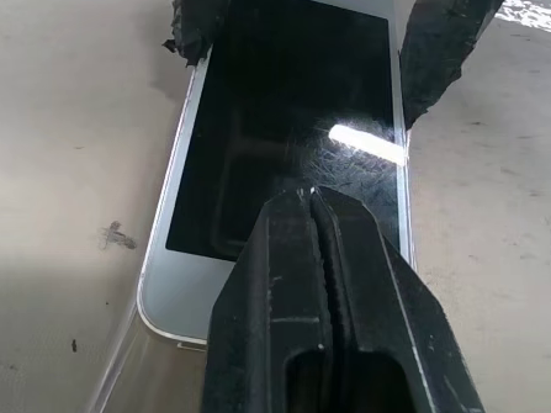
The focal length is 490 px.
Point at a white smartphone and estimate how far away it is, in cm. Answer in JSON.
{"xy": [292, 106], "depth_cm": 11.5}
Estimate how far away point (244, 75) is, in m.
0.117
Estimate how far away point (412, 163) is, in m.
0.125
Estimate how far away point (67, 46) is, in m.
0.130
